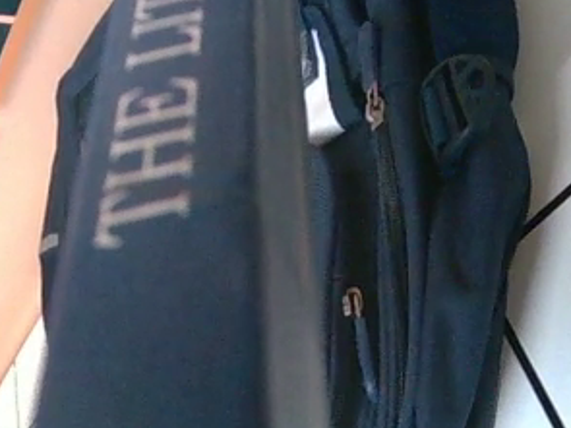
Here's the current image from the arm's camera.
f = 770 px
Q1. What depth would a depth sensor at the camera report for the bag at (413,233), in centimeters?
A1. 27.8cm

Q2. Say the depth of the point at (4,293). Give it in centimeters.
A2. 72.6cm

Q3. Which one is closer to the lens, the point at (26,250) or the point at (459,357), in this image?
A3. the point at (459,357)

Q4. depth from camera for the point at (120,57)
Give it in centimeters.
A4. 7.4cm

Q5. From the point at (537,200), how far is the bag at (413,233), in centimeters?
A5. 4.6cm

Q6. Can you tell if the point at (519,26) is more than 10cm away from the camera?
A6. yes

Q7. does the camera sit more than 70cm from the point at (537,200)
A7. no

